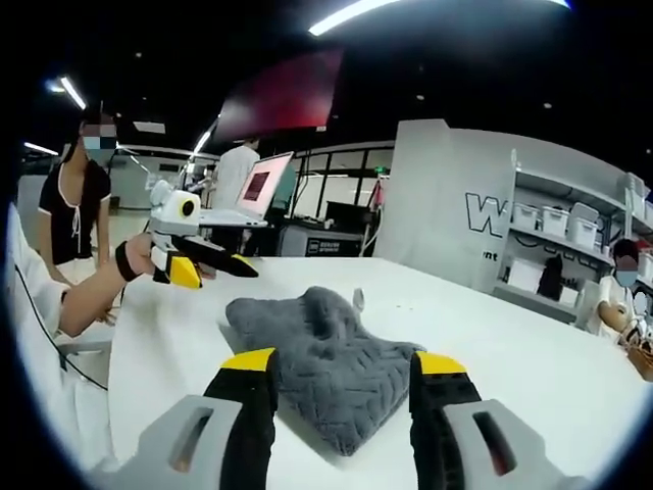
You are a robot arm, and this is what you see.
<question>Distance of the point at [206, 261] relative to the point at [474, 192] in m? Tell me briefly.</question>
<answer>I'd say 3.014 m.</answer>
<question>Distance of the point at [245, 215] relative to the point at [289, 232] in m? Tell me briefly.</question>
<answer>I'd say 1.871 m.</answer>
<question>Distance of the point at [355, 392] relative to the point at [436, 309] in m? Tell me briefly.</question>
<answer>I'd say 0.464 m.</answer>
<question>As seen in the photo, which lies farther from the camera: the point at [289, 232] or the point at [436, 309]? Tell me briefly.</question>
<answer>The more distant is the point at [289, 232].</answer>
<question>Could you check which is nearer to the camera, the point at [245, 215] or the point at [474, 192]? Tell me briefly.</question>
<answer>The point at [245, 215] is nearer the lens.</answer>
